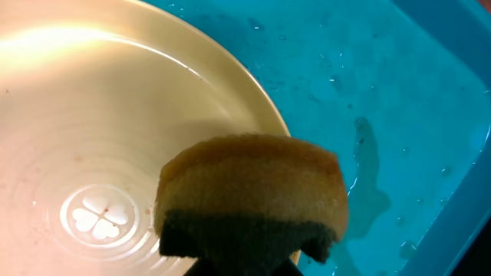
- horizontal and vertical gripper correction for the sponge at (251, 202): Right: 0.3 cm and up: 2.4 cm.
